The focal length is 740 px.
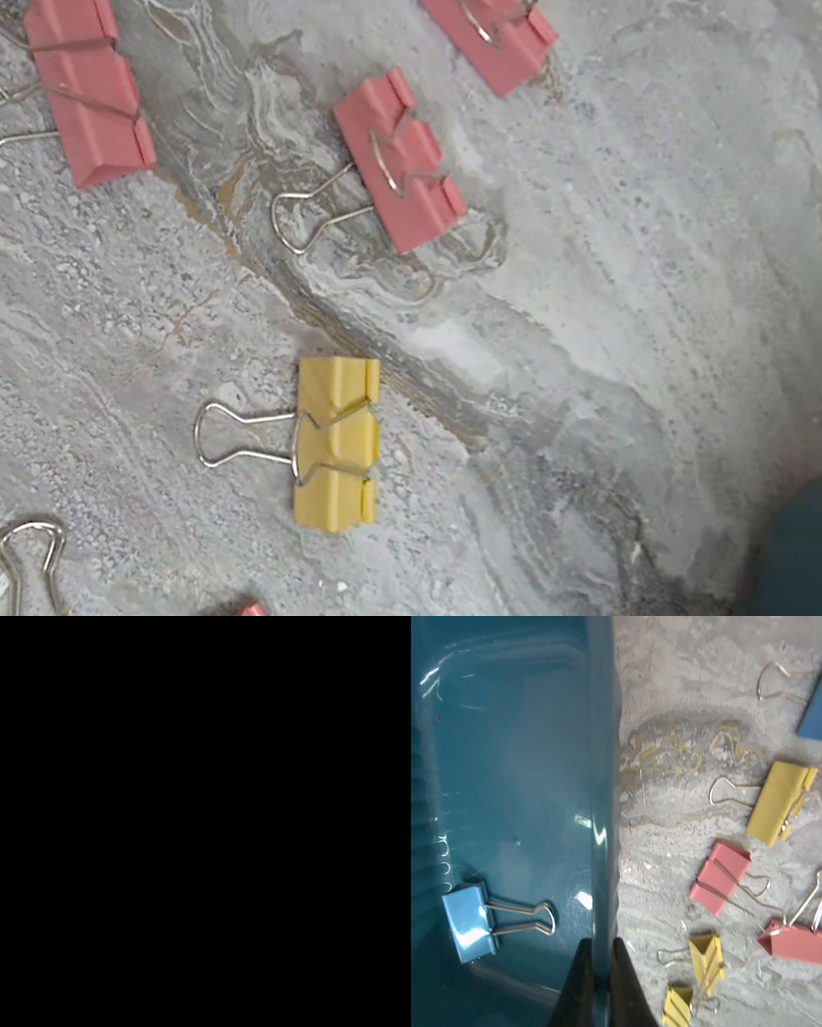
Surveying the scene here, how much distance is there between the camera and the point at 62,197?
0.699 feet

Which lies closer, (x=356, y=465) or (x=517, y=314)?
(x=356, y=465)

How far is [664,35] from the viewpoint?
0.305 metres

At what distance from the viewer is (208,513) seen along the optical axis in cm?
22.6

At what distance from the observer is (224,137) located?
9.28 inches

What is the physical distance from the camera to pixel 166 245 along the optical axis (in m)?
0.226

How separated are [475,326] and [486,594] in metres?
0.086

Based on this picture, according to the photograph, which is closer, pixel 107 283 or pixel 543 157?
pixel 107 283

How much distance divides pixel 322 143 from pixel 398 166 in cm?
2.8

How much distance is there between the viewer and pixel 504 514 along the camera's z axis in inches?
10.58

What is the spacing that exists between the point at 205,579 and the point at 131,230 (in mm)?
106

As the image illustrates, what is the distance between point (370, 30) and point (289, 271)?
0.264 ft

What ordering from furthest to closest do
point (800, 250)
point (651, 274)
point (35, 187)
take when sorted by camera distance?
point (800, 250) → point (651, 274) → point (35, 187)

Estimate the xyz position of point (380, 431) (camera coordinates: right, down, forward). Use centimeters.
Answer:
(-1.2, 3.9, 25.2)

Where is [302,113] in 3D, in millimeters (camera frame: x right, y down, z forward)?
(-37, -59, 247)

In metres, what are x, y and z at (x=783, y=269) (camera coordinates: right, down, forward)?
(0.130, -0.011, 0.321)

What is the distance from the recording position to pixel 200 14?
235mm

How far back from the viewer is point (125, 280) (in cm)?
21.9

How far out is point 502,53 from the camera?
10.33 inches

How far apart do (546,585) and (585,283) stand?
100 mm

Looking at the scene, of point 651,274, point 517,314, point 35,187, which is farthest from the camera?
point 651,274

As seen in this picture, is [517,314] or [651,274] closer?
[517,314]

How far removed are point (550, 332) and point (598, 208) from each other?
0.045 m
